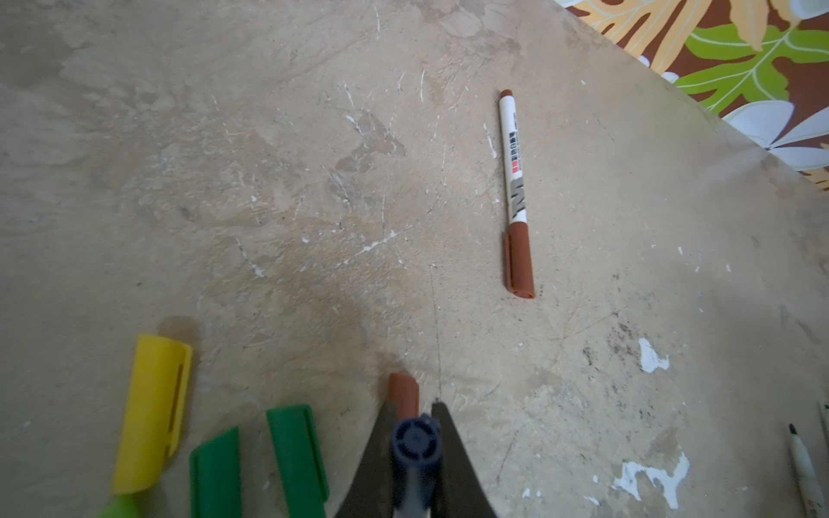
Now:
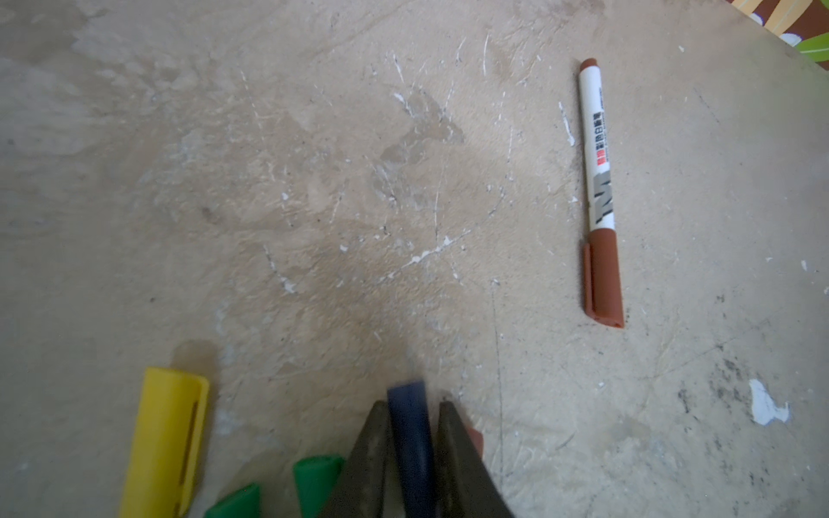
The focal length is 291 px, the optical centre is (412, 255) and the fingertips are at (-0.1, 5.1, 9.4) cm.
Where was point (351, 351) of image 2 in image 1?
[313, 323]
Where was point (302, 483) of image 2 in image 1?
[275, 423]
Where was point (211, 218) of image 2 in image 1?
[189, 216]
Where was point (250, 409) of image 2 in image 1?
[227, 371]
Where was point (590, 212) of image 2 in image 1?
[509, 210]
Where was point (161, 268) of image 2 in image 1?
[146, 258]
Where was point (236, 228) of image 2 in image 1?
[212, 224]
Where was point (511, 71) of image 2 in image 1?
[444, 98]
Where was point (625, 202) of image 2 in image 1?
[538, 202]
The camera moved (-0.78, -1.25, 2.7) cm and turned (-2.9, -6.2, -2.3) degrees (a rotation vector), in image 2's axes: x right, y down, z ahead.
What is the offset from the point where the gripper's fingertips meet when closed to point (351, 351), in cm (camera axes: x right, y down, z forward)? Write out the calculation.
In image 1: (313, 323)
Lens distortion: small
Corrected for the turn = (313, 323) rotated by (2.9, 6.2, 2.3) degrees = (346, 303)
Disparity in y = 303 - 351 = -48 px
Pixels from centre = 303 - 255 = 48 px
Depth = (focal length * move down - pixels from centre * move ahead) / disparity = (291 * (-1.25) - 48 * 2.7) / (-48) = (-363.75 - 129.6) / (-48) = -493.35 / (-48) = 10.3 cm
Right of the camera ~ -2.2 cm
Down from the camera ~ 3.2 cm
From the fingertips = (right, down, depth) - fingertips = (-2.2, 3.2, 10.3) - (-0.1, 5.1, 9.4) = (-2.1, -1.9, 0.9) cm
Between the fingers? no
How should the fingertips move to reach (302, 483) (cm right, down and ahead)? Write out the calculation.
In image 1: (275, 423)
Lens distortion: small
Corrected for the turn = (275, 423) rotated by (2.9, 6.2, 2.3) degrees = (309, 393)
Disparity in y = 393 - 483 = -90 px
Pixels from centre = 393 - 255 = 138 px
Depth = (focal length * move down - pixels from centre * move ahead) / disparity = (291 * (-1.25) - 138 * 2.7) / (-90) = (-363.75 - 372.6) / (-90) = -736.35 / (-90) = 8.2 cm
Right of the camera ~ -3.1 cm
Down from the camera ~ 6.0 cm
From the fingertips = (right, down, depth) - fingertips = (-3.1, 6.0, 8.2) - (-0.1, 5.1, 9.4) = (-3.0, 0.9, -1.2) cm
Between the fingers? maybe
